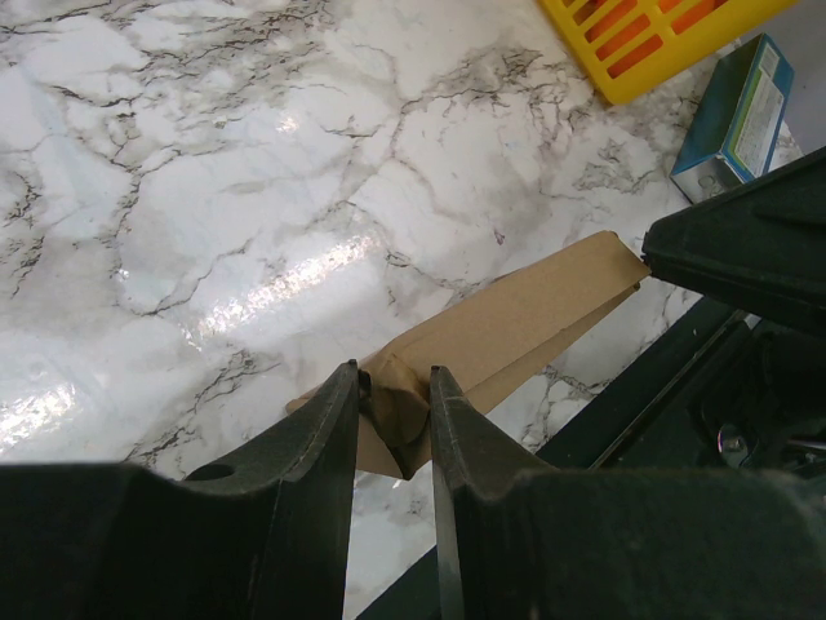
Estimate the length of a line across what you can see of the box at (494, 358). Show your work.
Physical span ≈ 3.6 cm
Opposite edges: (452, 307), (518, 387)
Apparent span = √((518 - 452)² + (387 - 307)²) = 104 px
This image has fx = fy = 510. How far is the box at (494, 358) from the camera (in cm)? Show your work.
Distance = focal length · physical span / apparent span = 510 · 3.6 / 104 = 17.7 cm
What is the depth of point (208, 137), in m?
0.224
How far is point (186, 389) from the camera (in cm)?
19.6
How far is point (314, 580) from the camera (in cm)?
8.2
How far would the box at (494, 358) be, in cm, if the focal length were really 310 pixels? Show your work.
Distance = focal length · physical span / apparent span = 310 · 3.6 / 104 = 10.7 cm
